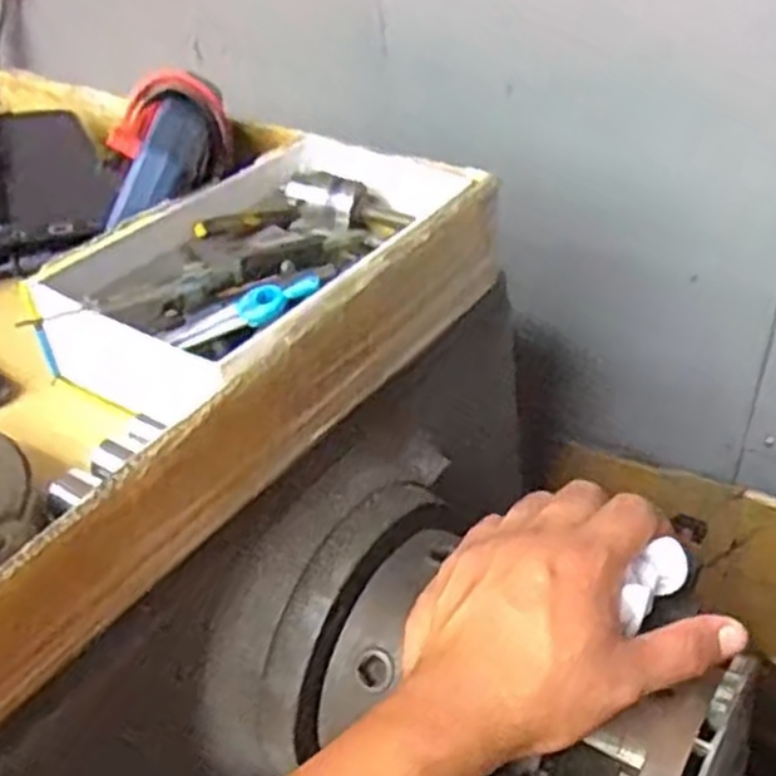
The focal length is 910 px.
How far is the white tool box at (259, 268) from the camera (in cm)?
48.7
